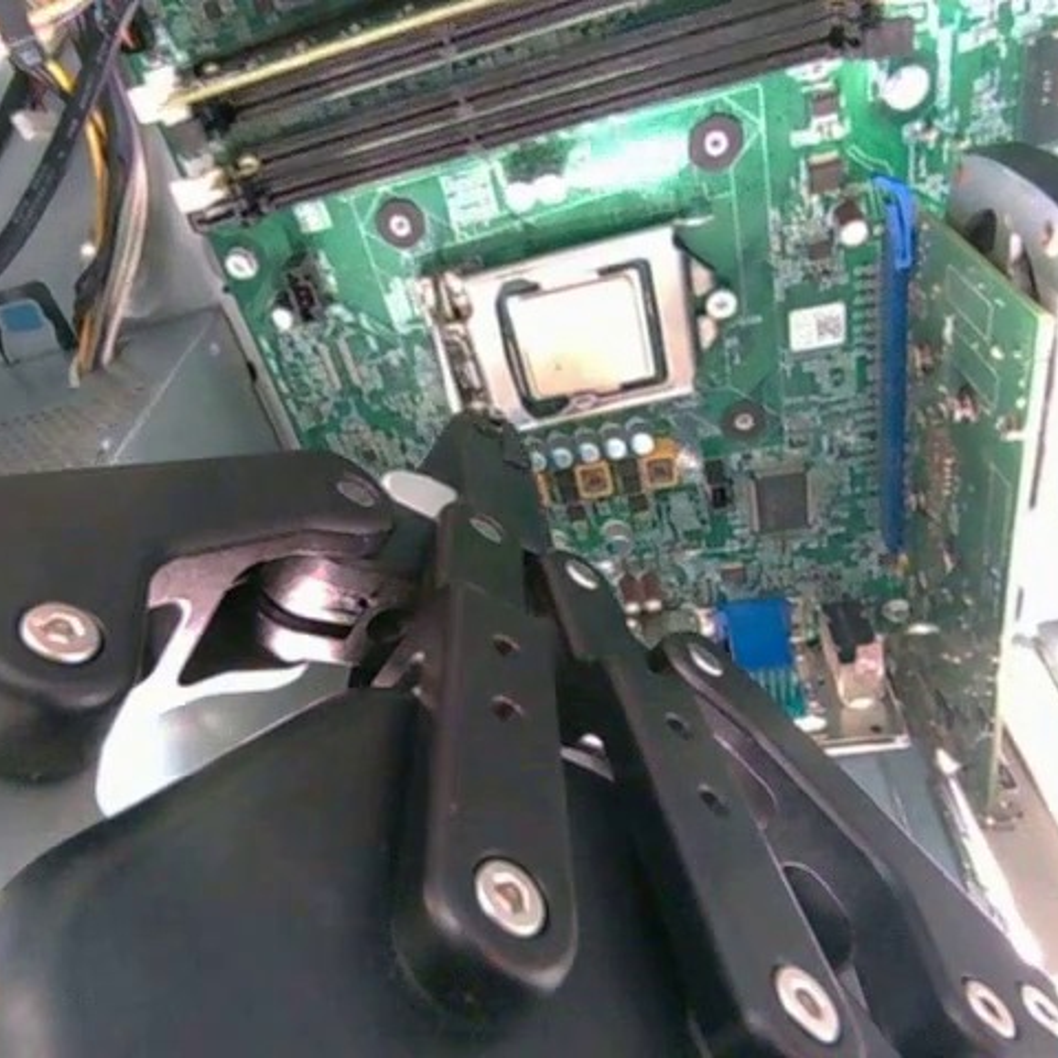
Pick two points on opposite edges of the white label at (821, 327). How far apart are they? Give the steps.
Actual size: about 1.4 cm
Endpoints: (790, 327), (845, 327)
Size in pixels = 845 - 790 = 55 px
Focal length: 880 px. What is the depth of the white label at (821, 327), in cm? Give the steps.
Distance = focal length * actual size / size in pixels = 880 * 1.4 / 55 = 22.4 cm
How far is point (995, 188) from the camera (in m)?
0.158
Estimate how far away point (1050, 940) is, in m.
0.201
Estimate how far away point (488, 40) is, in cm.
18.4
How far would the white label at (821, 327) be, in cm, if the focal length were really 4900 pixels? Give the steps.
Distance = focal length * actual size / size in pixels = 4900 * 1.4 / 55 = 124.7 cm
